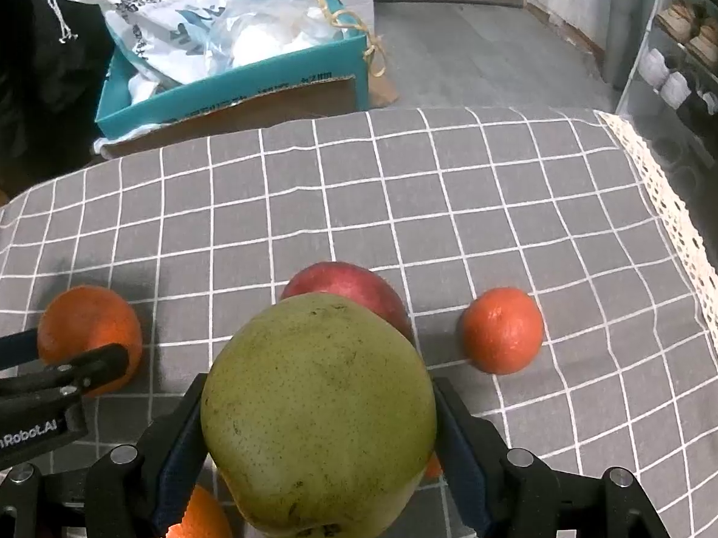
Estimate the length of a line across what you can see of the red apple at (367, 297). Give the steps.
Actual size ≈ 5.4 cm
Endpoints: (296, 274), (406, 310)
Apparent size = √((406 - 296)² + (310 - 274)²) = 116 px
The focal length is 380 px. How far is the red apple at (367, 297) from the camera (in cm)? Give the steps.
Distance from the camera = focal length · actual size / apparent size = 380 · 5.4 / 116 = 17.7 cm
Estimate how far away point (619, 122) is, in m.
0.23
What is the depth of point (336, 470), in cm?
6.9
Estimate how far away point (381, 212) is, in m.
0.24
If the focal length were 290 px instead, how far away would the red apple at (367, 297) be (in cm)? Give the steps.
Distance from the camera = focal length · actual size / apparent size = 290 · 5.4 / 116 = 13.5 cm
